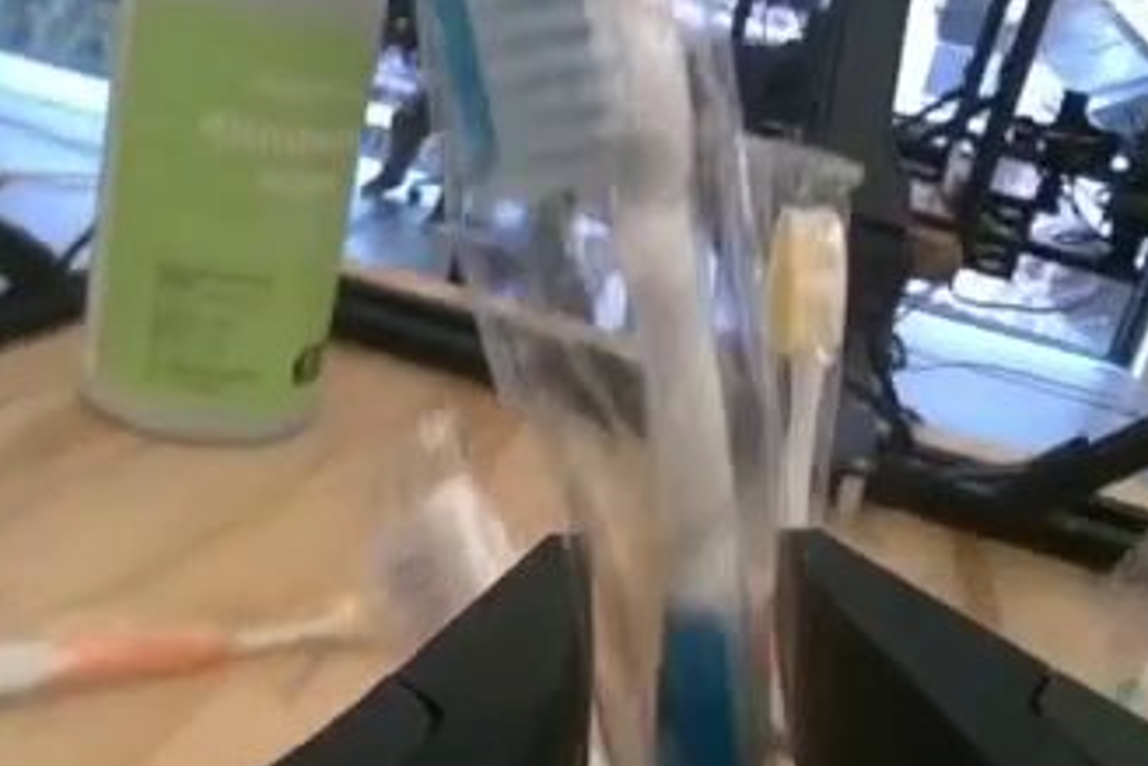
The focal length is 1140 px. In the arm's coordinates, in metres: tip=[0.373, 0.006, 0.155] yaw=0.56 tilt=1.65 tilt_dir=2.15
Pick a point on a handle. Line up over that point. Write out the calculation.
Handle: pixel (684, 578)
Where the gripper would land: below the image
Gap right in the image ≈ -0.002 m
Gap up in the image ≈ -0.009 m (as if seen from straight overhead; perspective puts the point's pixel above the landing spot)
Image right, in the arm's axes = (cos(yaw), sin(yaw)) = (cos(0.56), sin(0.56)) = (0.847, 0.531)
Image up, in the arm's axes = (-sin(yaw), cos(yaw)) = (-0.531, 0.847)
Move = gap right × image right + gap up × image up = -0.002 × (0.847, 0.531) + (-0.009) × (-0.531, 0.847) = (0.003, -0.009) m
New position = tip + move = (0.373, 0.006) + (0.003, -0.009) = (0.376, -0.003) m
Distance to move = √(0.003² + (-0.009)²) = 0.009 m
Lined up before the move (within 0.02 m)? 0.009 < 0.02, so yes
